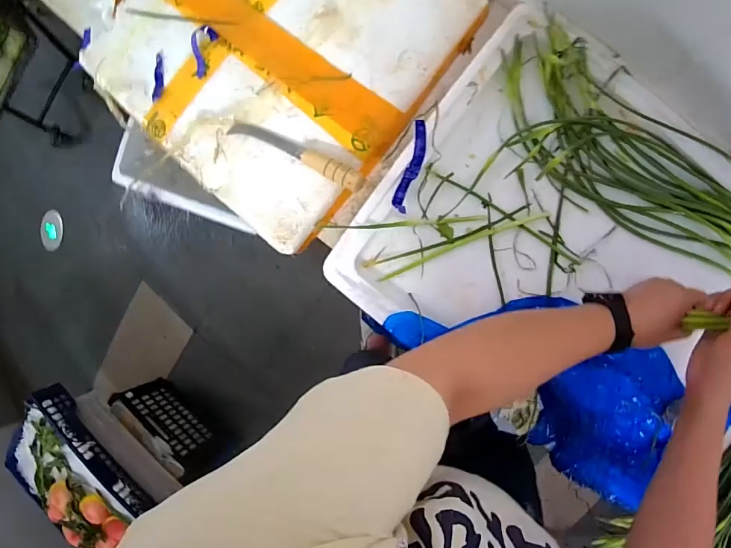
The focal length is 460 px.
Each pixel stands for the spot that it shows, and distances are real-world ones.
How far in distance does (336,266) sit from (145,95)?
41.7 centimetres

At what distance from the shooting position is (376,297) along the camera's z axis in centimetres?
57.6

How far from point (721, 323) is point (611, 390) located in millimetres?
214

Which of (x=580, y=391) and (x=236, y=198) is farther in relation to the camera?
(x=236, y=198)

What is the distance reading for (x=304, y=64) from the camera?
0.568m

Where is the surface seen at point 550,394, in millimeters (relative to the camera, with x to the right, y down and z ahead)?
(234, 159, 541)

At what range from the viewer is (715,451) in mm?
324

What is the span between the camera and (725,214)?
465mm

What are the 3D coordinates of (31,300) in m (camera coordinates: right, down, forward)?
(-1.628, 0.167, 1.807)

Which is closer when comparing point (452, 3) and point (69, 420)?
point (452, 3)

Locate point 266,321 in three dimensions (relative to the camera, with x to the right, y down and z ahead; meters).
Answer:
(-0.331, 0.162, 1.511)

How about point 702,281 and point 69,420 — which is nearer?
point 702,281

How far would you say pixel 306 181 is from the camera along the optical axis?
575 millimetres

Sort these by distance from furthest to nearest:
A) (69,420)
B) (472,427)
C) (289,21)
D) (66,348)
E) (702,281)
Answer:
(66,348) → (69,420) → (472,427) → (289,21) → (702,281)

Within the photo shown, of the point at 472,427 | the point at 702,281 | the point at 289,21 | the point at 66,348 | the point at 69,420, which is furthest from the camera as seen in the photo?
the point at 66,348

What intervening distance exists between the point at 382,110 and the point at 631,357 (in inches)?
18.10

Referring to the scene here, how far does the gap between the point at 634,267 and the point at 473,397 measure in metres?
0.315

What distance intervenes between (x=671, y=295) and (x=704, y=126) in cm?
24.6

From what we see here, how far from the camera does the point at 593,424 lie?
532 mm

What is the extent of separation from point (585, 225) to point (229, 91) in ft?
1.693

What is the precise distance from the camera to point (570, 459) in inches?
20.56

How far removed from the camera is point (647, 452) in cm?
52.6

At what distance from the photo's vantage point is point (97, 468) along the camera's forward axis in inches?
39.52
